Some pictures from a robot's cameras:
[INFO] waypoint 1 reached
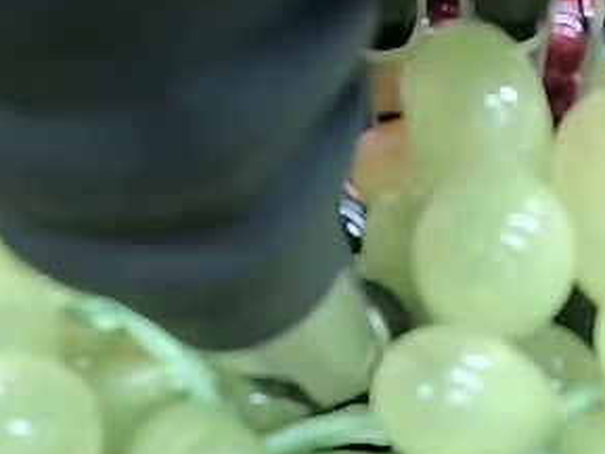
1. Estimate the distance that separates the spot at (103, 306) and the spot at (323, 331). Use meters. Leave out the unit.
0.039
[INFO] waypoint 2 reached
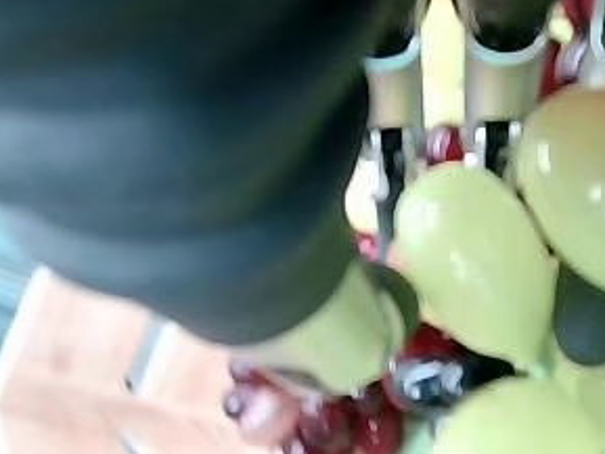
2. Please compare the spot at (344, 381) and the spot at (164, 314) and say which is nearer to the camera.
spot at (164, 314)
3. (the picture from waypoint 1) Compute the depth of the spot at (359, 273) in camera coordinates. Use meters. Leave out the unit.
0.110
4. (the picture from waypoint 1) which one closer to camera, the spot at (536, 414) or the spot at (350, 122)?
spot at (350, 122)
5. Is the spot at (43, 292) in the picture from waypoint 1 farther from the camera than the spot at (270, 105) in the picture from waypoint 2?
Yep.
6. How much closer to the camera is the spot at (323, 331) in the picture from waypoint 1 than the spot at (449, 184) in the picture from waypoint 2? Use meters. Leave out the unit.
0.025
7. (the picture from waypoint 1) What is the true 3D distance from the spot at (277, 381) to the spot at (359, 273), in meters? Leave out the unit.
0.022
